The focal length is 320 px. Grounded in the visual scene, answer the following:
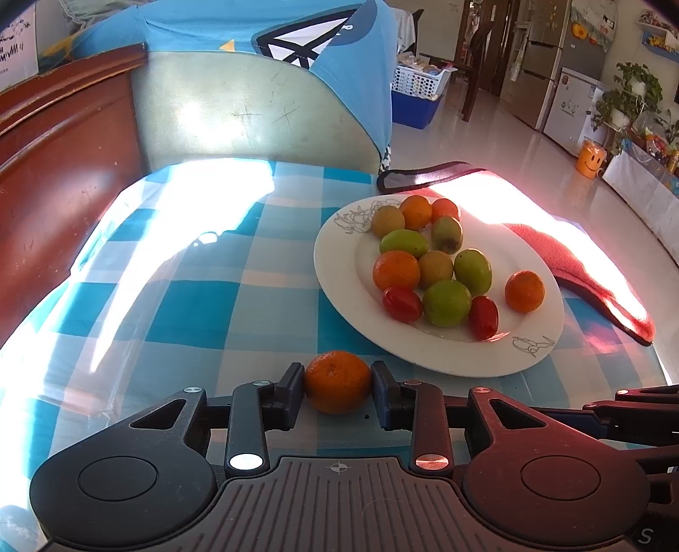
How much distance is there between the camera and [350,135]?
1.096ft

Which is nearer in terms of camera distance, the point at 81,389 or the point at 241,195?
the point at 81,389

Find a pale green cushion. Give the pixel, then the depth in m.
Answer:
(238, 115), 0.312 m

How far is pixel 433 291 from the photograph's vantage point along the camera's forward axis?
0.188 m

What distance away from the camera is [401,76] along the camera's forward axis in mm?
1348

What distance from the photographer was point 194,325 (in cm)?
18.8

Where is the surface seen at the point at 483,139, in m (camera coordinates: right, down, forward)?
(0.880, -0.943, 1.640)

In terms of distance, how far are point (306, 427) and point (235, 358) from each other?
0.192ft

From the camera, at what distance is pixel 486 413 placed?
0.253 ft

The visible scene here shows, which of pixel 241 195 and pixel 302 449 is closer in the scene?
pixel 302 449

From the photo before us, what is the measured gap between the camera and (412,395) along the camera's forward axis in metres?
0.101

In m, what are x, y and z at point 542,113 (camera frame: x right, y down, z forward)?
(1.837, -1.645, 2.110)

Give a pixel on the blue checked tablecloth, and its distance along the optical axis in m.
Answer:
(204, 297), 0.205 m

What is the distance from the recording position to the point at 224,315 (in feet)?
0.645

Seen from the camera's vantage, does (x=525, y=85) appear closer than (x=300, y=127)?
No

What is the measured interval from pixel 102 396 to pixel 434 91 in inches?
68.74

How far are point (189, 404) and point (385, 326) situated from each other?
0.413 ft

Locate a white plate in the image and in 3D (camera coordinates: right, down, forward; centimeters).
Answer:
(450, 355), at (6.3, 3.6, 17.3)

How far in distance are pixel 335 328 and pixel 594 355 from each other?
0.216 metres

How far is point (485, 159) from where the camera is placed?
138.5 centimetres
